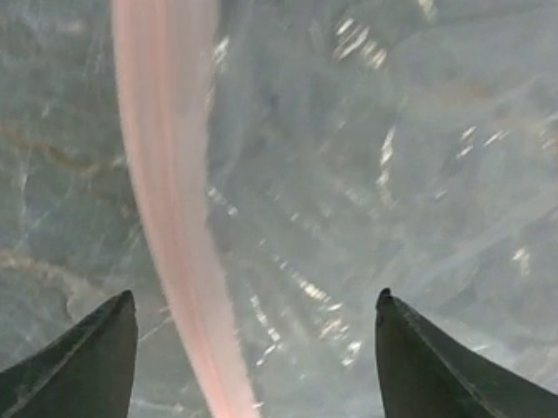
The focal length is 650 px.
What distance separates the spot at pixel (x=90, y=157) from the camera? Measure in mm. It's 180 millimetres away.
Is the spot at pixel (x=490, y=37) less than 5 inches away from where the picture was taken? No
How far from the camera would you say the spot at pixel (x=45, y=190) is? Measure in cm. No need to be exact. That's 18 centimetres.
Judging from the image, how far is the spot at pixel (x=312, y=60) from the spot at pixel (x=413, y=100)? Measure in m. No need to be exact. Close to 0.04 metres.
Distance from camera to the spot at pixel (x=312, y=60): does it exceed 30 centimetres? No
